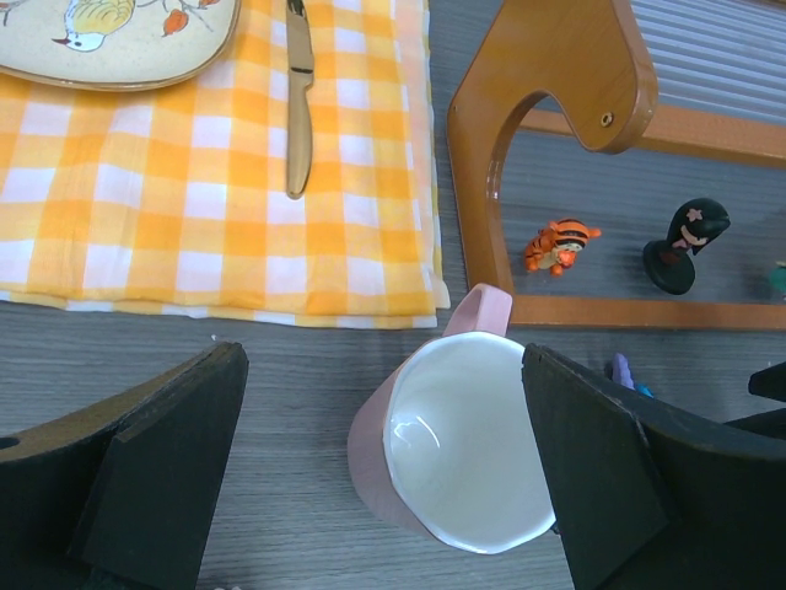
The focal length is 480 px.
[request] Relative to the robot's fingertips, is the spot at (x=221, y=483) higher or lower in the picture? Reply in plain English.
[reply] The spot at (x=221, y=483) is lower in the picture.
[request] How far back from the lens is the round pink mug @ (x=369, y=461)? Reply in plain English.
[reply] The round pink mug @ (x=369, y=461) appears at a camera distance of 20.0 cm.
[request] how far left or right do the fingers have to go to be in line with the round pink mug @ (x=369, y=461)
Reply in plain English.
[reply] In the left-right direction, the round pink mug @ (x=369, y=461) is displaced from the claw by 0.7 cm to the left.
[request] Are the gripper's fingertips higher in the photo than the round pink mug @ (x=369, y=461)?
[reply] Yes.
